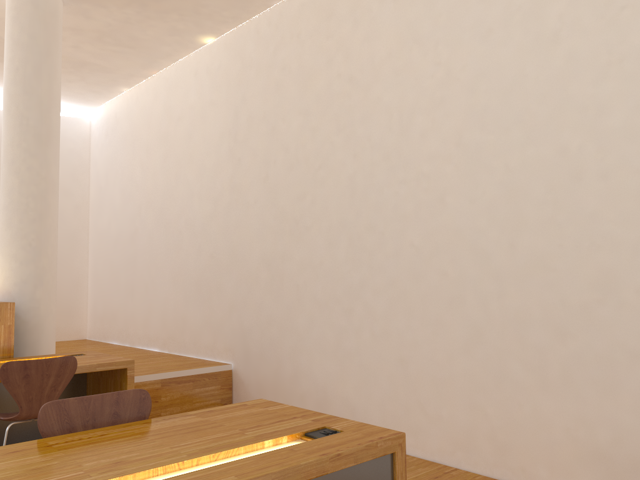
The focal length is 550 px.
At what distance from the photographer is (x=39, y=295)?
4358 millimetres

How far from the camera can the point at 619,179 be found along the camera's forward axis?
261cm

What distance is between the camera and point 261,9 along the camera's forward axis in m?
4.81

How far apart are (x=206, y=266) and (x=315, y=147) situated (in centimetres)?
184

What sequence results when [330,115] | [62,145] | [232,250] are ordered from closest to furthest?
[330,115]
[232,250]
[62,145]

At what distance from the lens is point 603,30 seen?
270cm

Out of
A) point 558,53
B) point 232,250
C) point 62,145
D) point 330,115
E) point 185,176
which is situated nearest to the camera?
point 558,53

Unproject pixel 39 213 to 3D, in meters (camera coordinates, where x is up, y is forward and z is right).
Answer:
(0.21, 4.40, -2.23)

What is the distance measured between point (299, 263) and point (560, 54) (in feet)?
7.68

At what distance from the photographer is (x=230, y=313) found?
16.5 feet

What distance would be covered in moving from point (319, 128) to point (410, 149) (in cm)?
93

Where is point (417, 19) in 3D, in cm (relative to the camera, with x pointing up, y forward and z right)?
(142, 357, 63)

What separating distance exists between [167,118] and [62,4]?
1.62 meters

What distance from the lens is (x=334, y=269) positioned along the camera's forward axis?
13.3 feet

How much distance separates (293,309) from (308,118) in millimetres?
1501

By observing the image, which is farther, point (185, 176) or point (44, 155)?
point (185, 176)

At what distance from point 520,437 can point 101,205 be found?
20.6 feet

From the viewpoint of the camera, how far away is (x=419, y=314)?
346 centimetres

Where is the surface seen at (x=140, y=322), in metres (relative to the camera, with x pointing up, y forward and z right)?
(-0.96, 6.45, -2.09)

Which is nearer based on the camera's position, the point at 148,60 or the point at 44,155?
the point at 44,155

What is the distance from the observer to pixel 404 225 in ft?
11.7

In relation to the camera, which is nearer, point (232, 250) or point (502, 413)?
point (502, 413)

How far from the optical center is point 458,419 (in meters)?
3.21
